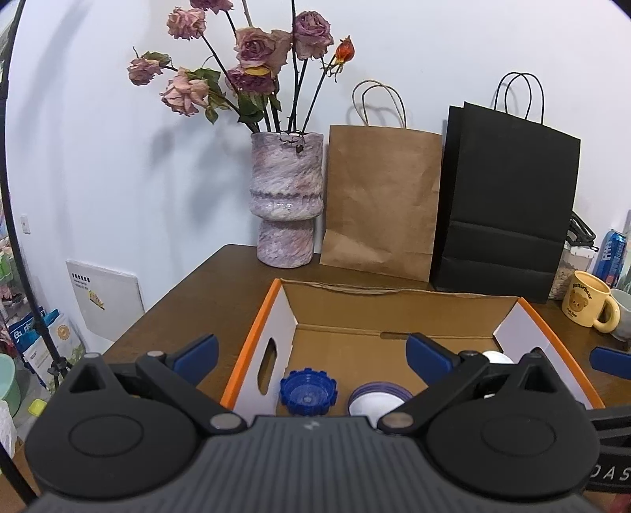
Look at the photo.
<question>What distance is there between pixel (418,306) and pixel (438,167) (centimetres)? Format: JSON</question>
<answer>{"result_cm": 27.3}</answer>
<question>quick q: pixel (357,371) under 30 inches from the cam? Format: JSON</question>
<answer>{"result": true}</answer>
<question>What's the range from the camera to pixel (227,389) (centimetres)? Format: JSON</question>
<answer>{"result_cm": 19.2}</answer>
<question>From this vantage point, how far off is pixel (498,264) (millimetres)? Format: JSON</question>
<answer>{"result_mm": 456}</answer>
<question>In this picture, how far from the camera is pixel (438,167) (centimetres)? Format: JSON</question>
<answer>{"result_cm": 47.5}</answer>
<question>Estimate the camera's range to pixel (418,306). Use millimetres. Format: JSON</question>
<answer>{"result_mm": 354}</answer>
